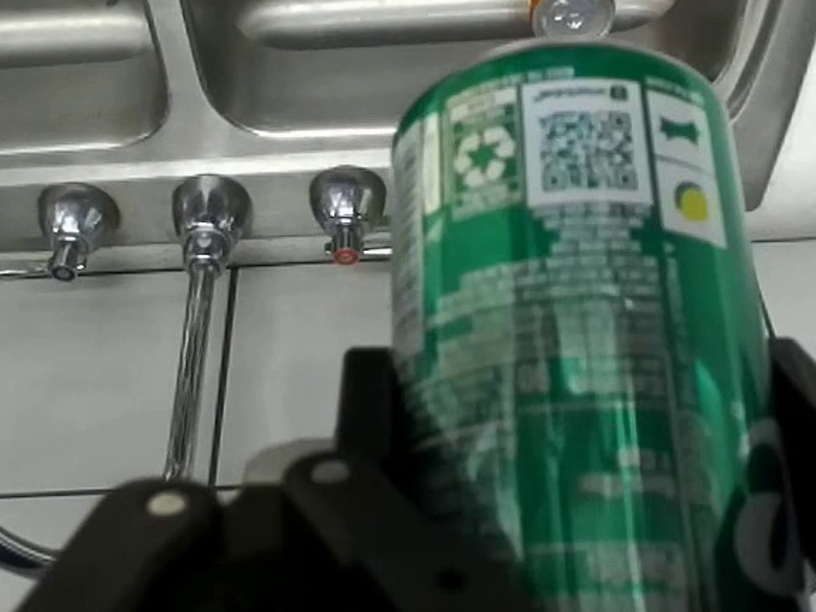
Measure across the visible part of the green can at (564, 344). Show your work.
Physical size ≈ 5.1 cm
Edge pixels: (399, 368), (759, 316)
Apparent size = √((759 − 399)² + (368 − 316)²) = 364 px
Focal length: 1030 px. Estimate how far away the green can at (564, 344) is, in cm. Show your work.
Distance from the camera = focal length × physical size / apparent size = 1030 × 5.1 / 364 = 14.4 cm
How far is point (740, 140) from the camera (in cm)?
74.1
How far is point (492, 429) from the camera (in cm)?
13.5
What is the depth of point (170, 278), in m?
0.837
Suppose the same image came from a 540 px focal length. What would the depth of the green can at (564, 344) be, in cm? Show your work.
Distance from the camera = focal length × physical size / apparent size = 540 × 5.1 / 364 = 7.6 cm
